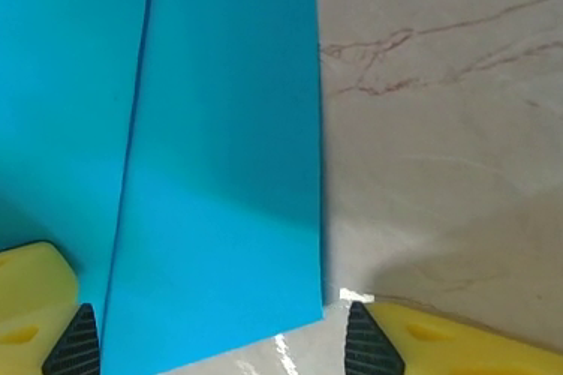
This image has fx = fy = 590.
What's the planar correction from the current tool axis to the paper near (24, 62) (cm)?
3.9 left and 2.9 up
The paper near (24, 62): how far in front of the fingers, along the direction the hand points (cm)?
4.3
